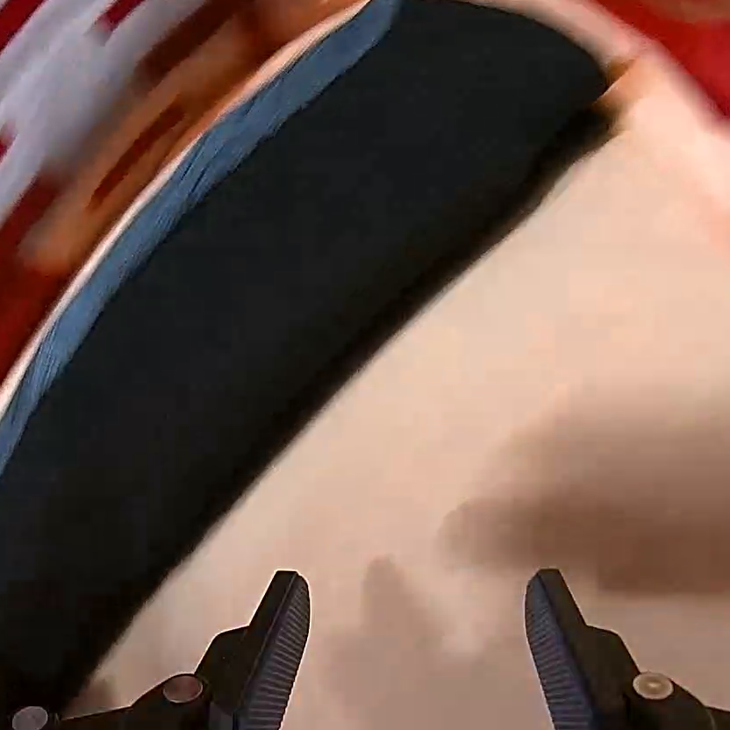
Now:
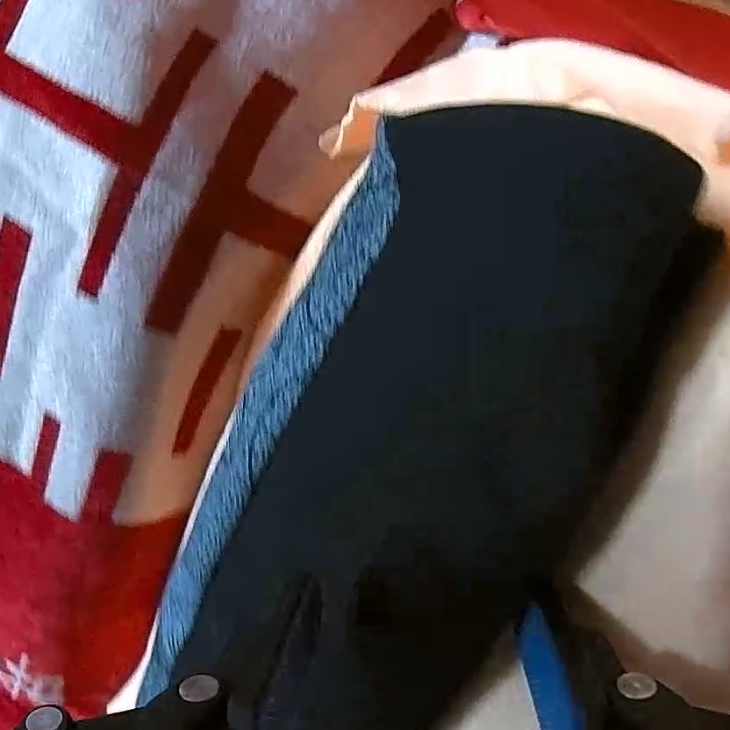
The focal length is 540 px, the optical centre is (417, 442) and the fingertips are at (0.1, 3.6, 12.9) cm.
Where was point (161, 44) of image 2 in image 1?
out of view
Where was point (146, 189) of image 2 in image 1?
out of view
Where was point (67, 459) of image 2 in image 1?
out of view
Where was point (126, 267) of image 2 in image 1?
[140, 21]
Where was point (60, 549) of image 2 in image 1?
out of view
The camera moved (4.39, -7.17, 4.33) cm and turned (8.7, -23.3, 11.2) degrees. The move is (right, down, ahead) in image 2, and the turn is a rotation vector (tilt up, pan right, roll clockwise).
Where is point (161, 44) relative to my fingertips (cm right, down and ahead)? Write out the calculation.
Same point in image 1: out of view, so can't triangulate
Depth: about 15.2 cm
Right of the camera: about -10.2 cm
Down from the camera: about -15.8 cm
Offset = (right, down, depth) - fingertips = (-10.2, -15.8, 15.2) - (0.1, 3.6, 12.9) = (-10.3, -19.4, 2.3) cm
Would closing now pinch that exact spot? no
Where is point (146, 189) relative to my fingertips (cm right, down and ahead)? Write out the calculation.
Same point in image 1: out of view, so can't triangulate
Depth: about 18.4 cm
Right of the camera: about -11.1 cm
Down from the camera: about -10.4 cm
Offset = (right, down, depth) - fingertips = (-11.1, -10.4, 18.4) - (0.1, 3.6, 12.9) = (-11.2, -14.0, 5.5) cm
Would closing now pinch that exact spot? no
